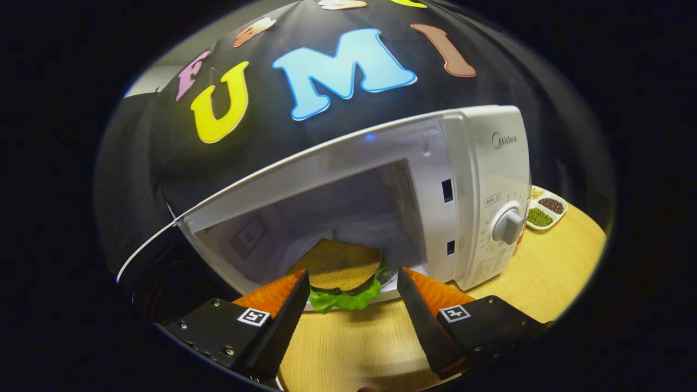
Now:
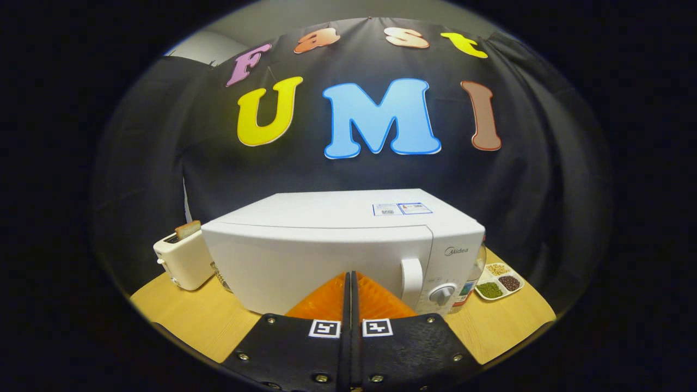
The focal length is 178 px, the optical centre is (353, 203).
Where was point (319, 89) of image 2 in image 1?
[267, 64]
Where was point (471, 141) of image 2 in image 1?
[445, 69]
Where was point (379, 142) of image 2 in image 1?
[348, 88]
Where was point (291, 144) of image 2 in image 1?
[254, 124]
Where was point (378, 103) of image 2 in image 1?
[333, 55]
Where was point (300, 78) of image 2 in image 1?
[246, 62]
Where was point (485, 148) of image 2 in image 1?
[462, 75]
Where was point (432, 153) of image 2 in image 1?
[410, 84]
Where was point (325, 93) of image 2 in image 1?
[275, 65]
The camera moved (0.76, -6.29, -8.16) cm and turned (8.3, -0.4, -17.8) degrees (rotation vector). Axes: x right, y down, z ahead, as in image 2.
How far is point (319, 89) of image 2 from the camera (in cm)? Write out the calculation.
Match in image 1: (267, 64)
Lens distortion: too large to triangulate
Depth ≈ 49.1 cm
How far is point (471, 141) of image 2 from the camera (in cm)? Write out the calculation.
Match in image 1: (445, 69)
Lens distortion: too large to triangulate
Depth ≈ 44.6 cm
